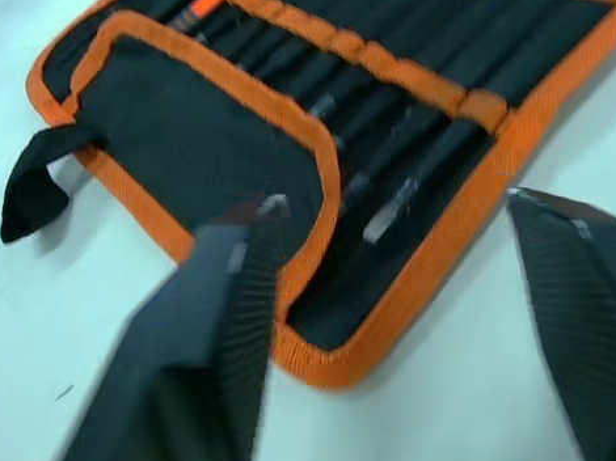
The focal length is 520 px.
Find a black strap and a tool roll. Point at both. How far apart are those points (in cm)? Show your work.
Black strap: at (36, 202), depth: about 19.3 cm
Tool roll: at (312, 51), depth: about 20.4 cm
Offset across the image: about 11.9 cm
Depth offset = 20.4 - 19.3 = 1.1 cm
Total distance = sqrt(offset across the image^2 + depth offset^2) = sqrt(11.9^2 + 1.1^2) = 12.0 cm
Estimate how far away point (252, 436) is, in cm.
7.1
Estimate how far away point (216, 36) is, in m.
0.222
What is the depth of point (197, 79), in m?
0.205
